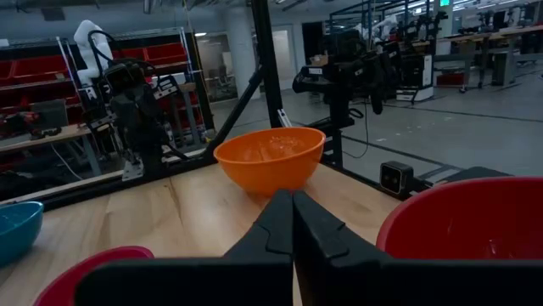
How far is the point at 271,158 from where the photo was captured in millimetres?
626

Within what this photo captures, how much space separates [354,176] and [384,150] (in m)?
2.396

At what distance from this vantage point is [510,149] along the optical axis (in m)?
2.394

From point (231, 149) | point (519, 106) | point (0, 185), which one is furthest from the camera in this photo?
point (519, 106)

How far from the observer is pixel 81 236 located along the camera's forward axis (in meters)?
0.507

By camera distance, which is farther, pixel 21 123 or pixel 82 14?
pixel 82 14

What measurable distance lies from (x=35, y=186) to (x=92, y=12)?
10.582 feet

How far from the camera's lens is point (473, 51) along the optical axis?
4.531 m

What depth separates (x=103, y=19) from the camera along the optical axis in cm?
426.9

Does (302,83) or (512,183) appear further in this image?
(302,83)

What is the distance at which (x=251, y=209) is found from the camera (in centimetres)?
51.1

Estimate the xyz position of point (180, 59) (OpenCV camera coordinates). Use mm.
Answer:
(-1325, -1358, 3889)

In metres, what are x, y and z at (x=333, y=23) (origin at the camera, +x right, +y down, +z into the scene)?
(1.086, -2.412, 4.992)

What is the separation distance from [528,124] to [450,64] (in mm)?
2326

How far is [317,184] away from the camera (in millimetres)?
572

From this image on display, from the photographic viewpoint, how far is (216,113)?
15.680ft

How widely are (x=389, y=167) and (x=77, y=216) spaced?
642 millimetres
